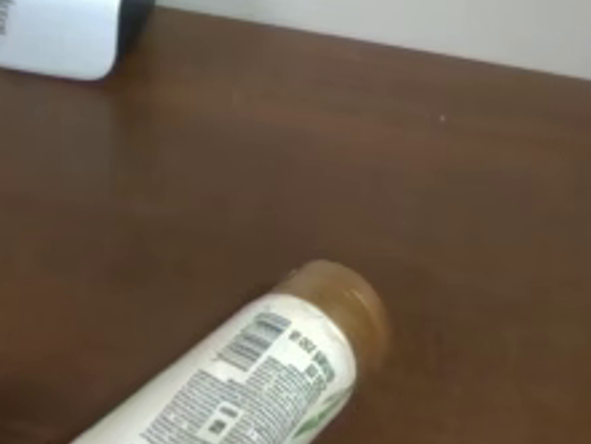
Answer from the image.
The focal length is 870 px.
the point at x=402, y=17 camera distance: 61.1 centimetres
more remote of the point at x=458, y=52 and the point at x=135, y=159: The point at x=458, y=52
the point at x=233, y=159-the point at x=485, y=28 closer to camera: The point at x=233, y=159
the point at x=135, y=383 distance from lens: 33.8 centimetres
viewer distance to the point at x=410, y=38: 61.9 centimetres
d(the point at x=135, y=159, the point at x=458, y=52): 26.7 centimetres
